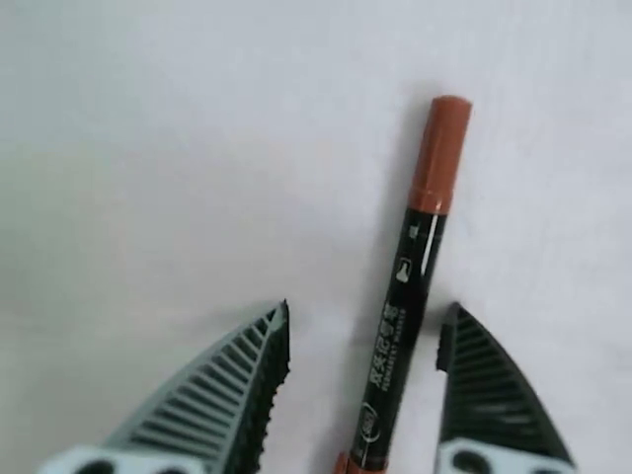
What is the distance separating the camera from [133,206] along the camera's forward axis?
12.6 cm

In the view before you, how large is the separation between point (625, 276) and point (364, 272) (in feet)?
0.244

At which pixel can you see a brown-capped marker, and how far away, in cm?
(415, 257), 12.2 cm

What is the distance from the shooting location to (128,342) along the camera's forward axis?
140 mm

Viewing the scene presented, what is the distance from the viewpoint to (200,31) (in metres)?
0.112

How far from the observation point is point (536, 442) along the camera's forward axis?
0.081m

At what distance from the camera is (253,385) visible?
0.099 metres

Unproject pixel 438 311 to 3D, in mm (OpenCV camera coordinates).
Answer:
(37, 22, 134)

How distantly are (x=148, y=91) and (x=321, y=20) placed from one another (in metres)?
0.048

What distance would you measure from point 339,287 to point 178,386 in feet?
0.178

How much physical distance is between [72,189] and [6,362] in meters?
0.065

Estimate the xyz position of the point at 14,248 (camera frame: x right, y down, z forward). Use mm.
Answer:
(-89, 3, 132)

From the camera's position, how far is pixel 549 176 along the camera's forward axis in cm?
12.0

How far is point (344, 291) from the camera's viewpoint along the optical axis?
0.435ft

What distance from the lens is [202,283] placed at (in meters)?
0.134

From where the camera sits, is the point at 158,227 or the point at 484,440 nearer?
the point at 484,440

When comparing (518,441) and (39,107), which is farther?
(39,107)
